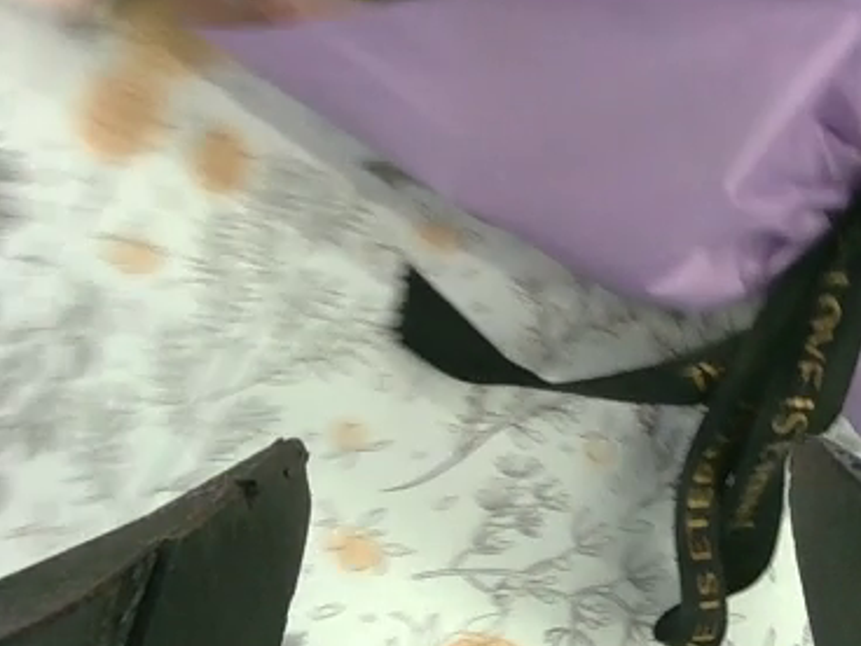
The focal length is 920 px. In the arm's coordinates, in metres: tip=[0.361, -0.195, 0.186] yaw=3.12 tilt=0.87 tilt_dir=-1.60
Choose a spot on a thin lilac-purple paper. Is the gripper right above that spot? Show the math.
Thin lilac-purple paper: pixel (649, 115)
Spot straight below the gripper: (543, 397)
Gap right in the image ≈ 0.026 m
Gap up in the image ≈ 0.078 m
Image right, in the arm's axes = (cos(yaw), sin(yaw)) = (cos(3.12), sin(3.12)) = (-1.000, 0.022)
Image up, in the arm's axes = (-sin(yaw), cos(yaw)) = (-0.022, -1.000)
Move = gap right * image right + gap up * image up = 0.026 * (-1.000, 0.022) + 0.078 * (-0.022, -1.000) = (-0.028, -0.077) m
New position = tip + move = (0.361, -0.195) + (-0.028, -0.077) = (0.333, -0.272) m
Length of the move = sqrt((-0.028)^2 + (-0.077)^2) = 0.082 m
Lined up (within 0.02 m)? 0.082 >= 0.02, so no
